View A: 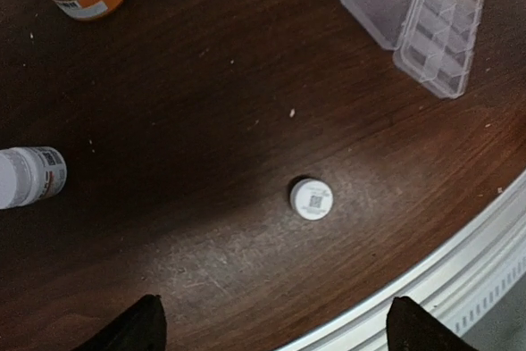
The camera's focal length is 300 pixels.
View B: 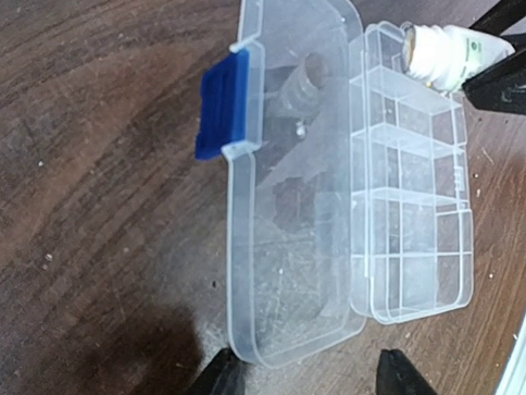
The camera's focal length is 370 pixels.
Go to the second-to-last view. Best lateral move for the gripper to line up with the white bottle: left.
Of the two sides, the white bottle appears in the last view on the right.
